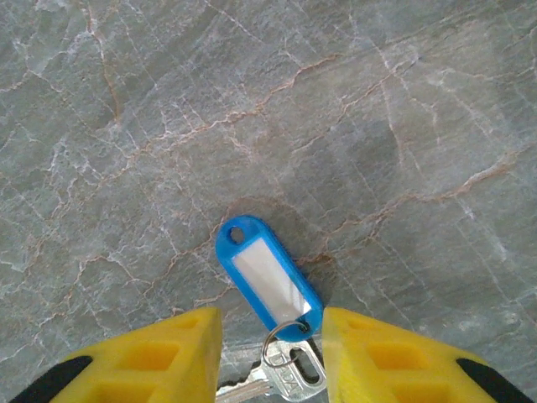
I'm trying to figure out where the silver key is compared to the tips of the gripper fingers. Can you give me x, y, z in centimetres? The axes follow the camera: x right, y down, z forward.
[0.4, 3.2, 2.7]
Give the blue key tag's location relative to the fingertip point as (x, y, z) in centimetres; axes follow the camera with x right, y down, z forward.
[-0.8, -1.6, 2.3]
